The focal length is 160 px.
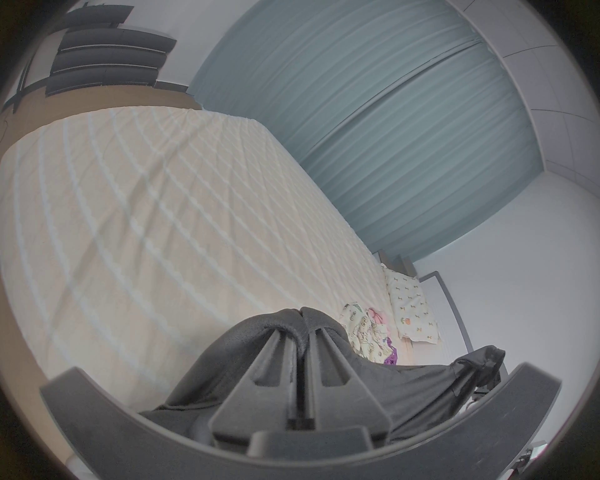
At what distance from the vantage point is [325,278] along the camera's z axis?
0.608 meters

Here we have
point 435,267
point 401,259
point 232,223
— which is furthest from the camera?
point 401,259

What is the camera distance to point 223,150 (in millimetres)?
542

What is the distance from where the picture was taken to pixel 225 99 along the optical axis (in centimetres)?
127.2

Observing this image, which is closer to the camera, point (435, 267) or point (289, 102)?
point (289, 102)

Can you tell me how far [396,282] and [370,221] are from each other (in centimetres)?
64.6

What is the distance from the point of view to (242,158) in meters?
0.611

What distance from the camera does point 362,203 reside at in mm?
1487

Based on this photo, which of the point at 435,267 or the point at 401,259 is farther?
the point at 401,259

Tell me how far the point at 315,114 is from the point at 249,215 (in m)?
1.280

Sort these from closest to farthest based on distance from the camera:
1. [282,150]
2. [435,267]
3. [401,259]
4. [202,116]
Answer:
[202,116] → [282,150] → [435,267] → [401,259]

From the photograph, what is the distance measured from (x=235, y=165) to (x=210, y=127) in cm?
24.6

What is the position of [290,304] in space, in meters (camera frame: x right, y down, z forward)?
(-0.023, 0.174, 0.417)

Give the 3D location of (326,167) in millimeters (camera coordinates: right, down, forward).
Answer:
(249, -667, 1412)

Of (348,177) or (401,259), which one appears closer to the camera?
(348,177)

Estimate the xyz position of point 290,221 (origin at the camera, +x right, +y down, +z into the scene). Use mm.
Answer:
(-35, -73, 632)

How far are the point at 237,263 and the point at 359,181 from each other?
137.8cm

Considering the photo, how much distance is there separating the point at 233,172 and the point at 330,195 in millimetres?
1161

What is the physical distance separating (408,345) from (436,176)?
145.8 cm

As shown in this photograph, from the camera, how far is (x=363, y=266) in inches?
40.33

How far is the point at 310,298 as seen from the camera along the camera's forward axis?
49.0cm

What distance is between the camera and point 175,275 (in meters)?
0.246

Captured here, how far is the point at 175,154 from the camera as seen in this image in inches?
13.99
